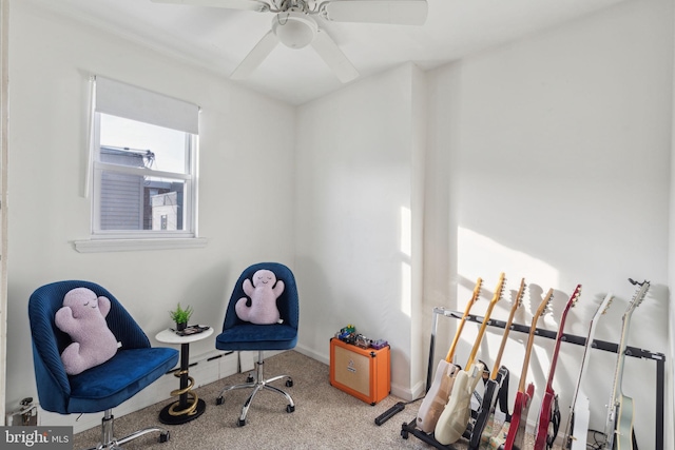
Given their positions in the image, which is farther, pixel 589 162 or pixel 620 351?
pixel 589 162

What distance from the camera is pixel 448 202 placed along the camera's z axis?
2363 millimetres

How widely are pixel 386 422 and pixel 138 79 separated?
286cm

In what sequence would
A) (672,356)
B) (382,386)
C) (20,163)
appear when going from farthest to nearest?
(382,386) → (20,163) → (672,356)

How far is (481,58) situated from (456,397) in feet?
7.15

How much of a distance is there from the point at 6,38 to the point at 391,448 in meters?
2.48

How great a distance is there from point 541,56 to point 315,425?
270 cm

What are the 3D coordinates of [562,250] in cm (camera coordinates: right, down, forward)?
(132, 15, 188)

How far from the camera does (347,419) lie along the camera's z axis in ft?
6.86

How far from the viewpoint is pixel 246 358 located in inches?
110

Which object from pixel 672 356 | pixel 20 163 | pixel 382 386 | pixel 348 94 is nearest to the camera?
pixel 672 356

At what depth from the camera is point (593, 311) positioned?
1.78m

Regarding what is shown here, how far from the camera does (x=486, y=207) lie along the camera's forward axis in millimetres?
2174

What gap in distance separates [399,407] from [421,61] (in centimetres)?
247

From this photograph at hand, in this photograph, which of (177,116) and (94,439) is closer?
(94,439)

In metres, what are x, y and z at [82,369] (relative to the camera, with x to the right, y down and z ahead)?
(-1.29, 0.73, 1.62)

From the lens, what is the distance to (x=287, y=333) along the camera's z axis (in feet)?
7.44

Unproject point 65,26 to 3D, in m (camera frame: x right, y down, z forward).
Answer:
(-1.64, -1.20, 1.94)

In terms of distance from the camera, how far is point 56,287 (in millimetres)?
1753

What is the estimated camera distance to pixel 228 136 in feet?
9.03

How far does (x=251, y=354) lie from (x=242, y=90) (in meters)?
2.36

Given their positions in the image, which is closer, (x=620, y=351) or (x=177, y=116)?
(x=620, y=351)

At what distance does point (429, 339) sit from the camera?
2449mm
